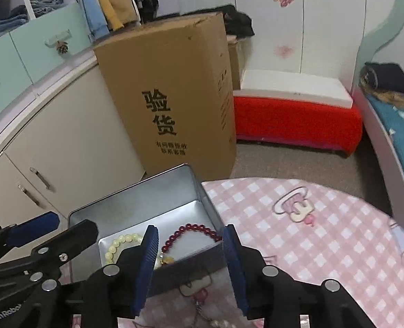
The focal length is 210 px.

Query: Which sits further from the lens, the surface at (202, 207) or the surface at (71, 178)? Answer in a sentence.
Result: It's the surface at (71, 178).
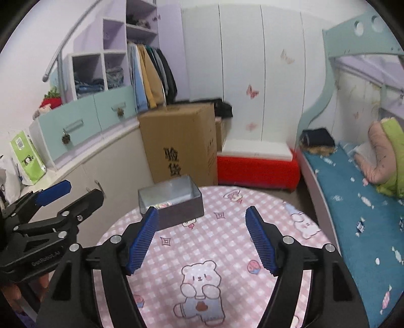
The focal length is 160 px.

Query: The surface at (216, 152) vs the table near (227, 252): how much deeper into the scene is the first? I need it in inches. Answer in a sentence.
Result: I'd say 38.0 inches.
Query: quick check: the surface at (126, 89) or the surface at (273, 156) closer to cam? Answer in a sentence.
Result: That would be the surface at (126, 89).
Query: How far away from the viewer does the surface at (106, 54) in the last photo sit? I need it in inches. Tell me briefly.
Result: Roughly 26.2 inches from the viewpoint.
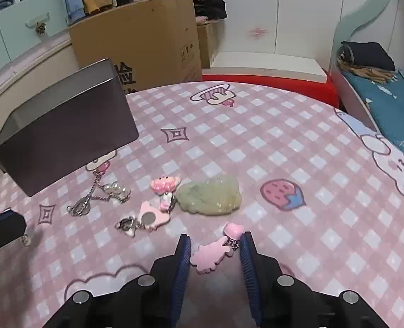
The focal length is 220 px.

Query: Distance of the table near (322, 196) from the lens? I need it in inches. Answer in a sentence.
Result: The depth is 5.5 inches.
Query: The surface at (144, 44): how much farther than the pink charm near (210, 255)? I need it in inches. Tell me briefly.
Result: Looks like 21.7 inches.
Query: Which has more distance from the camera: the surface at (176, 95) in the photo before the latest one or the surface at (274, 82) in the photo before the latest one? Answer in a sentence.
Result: It's the surface at (176, 95) in the photo before the latest one.
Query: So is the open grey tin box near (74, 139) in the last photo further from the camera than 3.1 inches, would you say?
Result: Yes
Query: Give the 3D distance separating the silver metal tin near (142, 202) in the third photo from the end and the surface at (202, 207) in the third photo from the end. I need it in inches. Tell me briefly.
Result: About 2.8 inches apart.
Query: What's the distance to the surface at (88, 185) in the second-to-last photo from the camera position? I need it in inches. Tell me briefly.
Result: Roughly 25.3 inches from the viewpoint.
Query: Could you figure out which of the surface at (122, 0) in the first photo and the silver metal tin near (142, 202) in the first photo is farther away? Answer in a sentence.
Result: The surface at (122, 0) in the first photo is the more distant one.
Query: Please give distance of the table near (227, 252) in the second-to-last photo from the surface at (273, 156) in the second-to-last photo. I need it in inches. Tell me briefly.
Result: Close to 45.4 inches.
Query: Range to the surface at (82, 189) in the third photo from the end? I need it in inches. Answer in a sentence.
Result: Its depth is about 29.4 inches.
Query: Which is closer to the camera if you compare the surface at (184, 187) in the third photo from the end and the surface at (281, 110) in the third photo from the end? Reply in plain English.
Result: The surface at (184, 187) in the third photo from the end.
